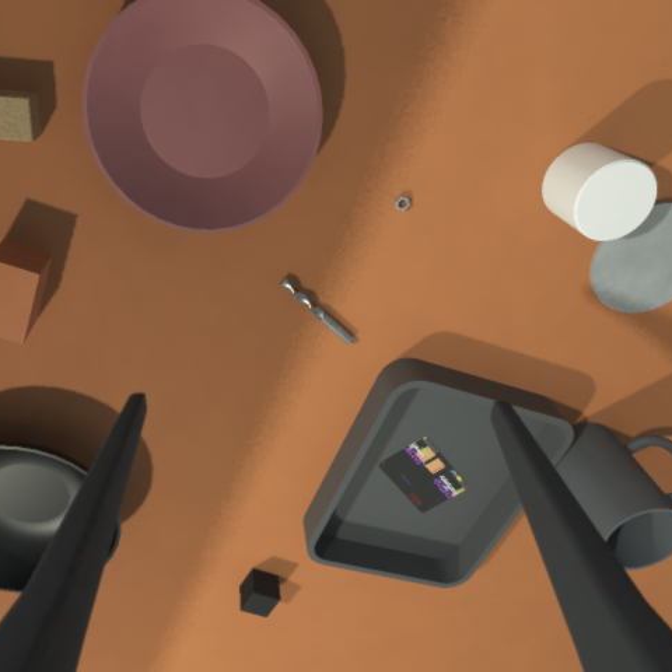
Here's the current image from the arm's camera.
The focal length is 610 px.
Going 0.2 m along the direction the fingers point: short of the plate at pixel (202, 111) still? yep
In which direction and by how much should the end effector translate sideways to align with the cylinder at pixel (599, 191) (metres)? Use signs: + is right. 0.201
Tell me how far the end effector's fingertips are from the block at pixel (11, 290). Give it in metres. 0.341
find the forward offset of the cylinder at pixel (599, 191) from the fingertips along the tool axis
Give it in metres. 0.280
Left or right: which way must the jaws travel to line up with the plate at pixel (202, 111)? left
